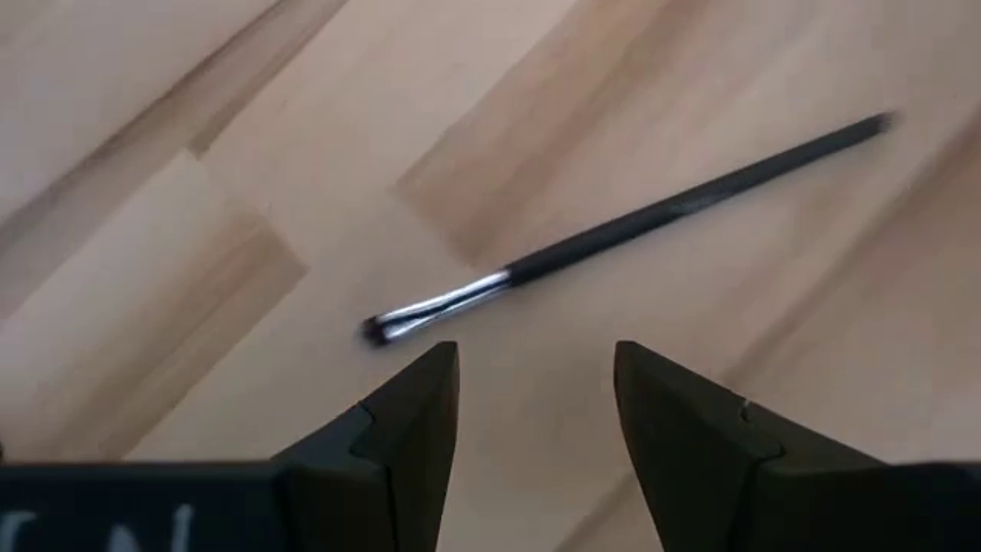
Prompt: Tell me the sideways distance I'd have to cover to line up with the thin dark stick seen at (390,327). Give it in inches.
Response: Left by 1.4 in.

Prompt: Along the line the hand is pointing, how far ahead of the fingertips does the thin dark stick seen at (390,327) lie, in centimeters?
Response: 1.5 cm.

